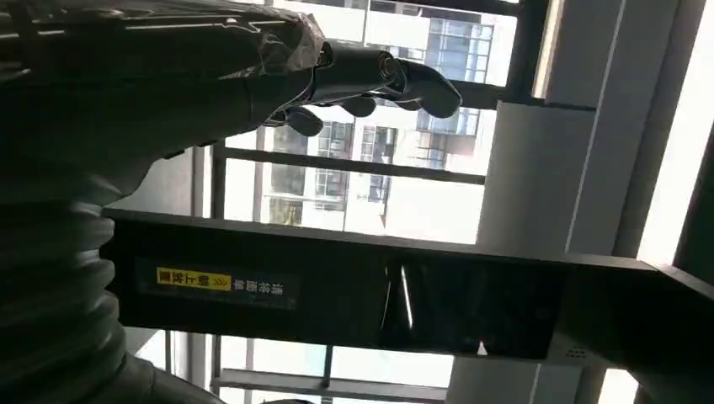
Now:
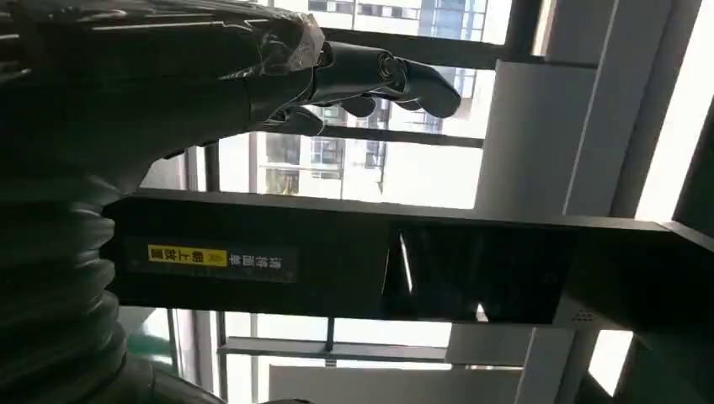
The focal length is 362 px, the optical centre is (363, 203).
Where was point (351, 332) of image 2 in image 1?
[349, 368]
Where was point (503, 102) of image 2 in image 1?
[504, 141]
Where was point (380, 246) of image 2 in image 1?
[378, 276]
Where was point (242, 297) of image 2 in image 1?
[245, 322]
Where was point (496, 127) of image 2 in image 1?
[497, 167]
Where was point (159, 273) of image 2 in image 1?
[166, 295]
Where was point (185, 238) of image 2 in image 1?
[192, 262]
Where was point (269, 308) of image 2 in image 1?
[270, 334]
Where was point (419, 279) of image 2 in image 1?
[418, 311]
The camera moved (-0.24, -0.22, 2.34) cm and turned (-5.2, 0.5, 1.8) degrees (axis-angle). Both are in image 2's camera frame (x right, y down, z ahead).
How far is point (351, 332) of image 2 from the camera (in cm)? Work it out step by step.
Match in image 1: (349, 368)
Lens distortion: small
Without the rotation = (349, 368) rotated by (5.2, -0.5, -1.8) degrees = (351, 330)
Parallax in y = 330 − 332 = -2 px, too small to triangulate
Estimated depth ≈ 312.4 cm
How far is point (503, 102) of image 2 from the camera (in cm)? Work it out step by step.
Match in image 1: (504, 141)
Lens distortion: small
Without the rotation = (504, 141) rotated by (5.2, -0.5, -1.8) degrees = (501, 102)
Parallax in x = 501 − 503 = -2 px, too small to triangulate
Estimated depth ≈ 245.9 cm
